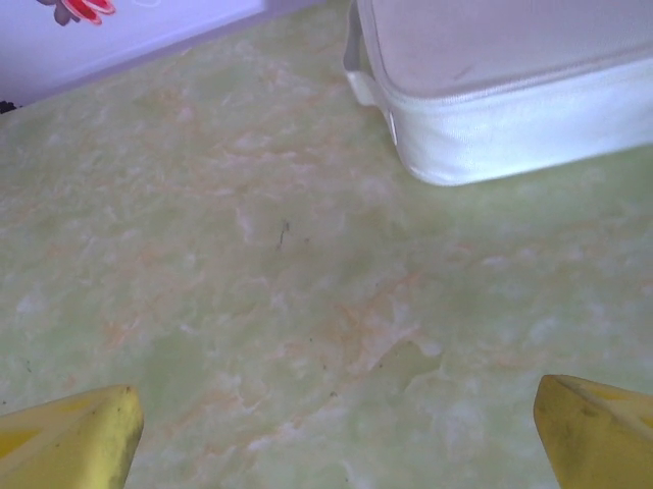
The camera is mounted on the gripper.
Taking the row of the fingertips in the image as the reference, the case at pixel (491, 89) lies above it.
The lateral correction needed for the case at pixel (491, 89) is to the right.
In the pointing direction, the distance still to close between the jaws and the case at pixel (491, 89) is 7 in.
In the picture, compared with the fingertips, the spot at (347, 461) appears lower.
